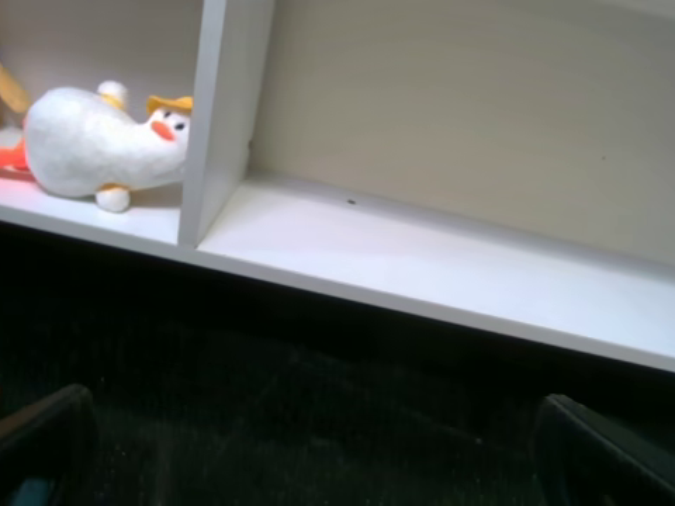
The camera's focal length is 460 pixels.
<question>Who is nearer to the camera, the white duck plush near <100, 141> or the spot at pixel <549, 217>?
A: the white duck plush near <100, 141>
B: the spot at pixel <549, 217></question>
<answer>A</answer>
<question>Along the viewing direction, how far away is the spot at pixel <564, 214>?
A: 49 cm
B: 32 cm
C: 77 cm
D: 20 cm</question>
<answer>A</answer>
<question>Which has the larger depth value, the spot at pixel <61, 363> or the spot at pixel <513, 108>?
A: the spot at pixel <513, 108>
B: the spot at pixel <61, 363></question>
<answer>A</answer>
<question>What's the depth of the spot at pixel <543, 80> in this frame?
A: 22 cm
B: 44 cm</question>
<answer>B</answer>
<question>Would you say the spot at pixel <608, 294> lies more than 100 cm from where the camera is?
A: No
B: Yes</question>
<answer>A</answer>
